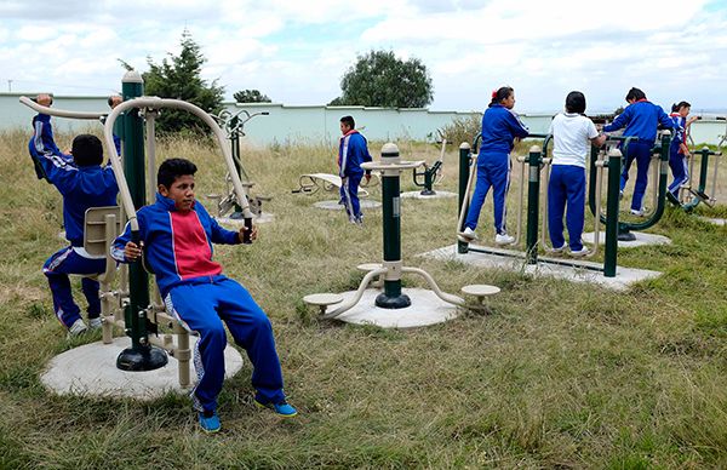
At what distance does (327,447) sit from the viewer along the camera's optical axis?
10.3 feet

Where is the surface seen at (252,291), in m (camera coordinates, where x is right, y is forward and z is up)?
(-0.86, 5.91, -0.44)

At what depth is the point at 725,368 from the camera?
4.08 m

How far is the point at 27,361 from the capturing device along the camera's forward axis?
167 inches

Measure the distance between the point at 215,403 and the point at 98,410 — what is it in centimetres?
60

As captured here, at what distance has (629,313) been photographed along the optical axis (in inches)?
202

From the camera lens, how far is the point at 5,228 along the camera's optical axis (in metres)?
8.52

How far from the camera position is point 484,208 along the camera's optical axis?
33.6ft

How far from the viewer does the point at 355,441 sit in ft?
10.5

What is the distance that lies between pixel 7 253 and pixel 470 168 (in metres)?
4.51

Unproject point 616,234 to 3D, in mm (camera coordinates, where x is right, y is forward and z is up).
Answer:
(2043, 6152, 5)

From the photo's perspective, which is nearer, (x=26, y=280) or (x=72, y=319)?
(x=72, y=319)

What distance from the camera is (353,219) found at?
9438 millimetres

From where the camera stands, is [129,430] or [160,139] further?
[160,139]

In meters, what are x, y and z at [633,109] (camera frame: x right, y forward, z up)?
(3.05, 8.61, 1.42)

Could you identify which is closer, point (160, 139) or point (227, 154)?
point (227, 154)

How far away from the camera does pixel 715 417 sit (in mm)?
3191

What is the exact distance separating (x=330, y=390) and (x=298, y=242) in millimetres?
3966

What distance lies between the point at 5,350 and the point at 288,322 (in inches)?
67.9

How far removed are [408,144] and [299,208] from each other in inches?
400

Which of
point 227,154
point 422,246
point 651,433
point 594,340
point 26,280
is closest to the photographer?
point 651,433

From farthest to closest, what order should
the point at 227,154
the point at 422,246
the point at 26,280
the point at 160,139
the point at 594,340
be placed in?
the point at 160,139, the point at 422,246, the point at 26,280, the point at 594,340, the point at 227,154

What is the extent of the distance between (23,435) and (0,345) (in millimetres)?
1445
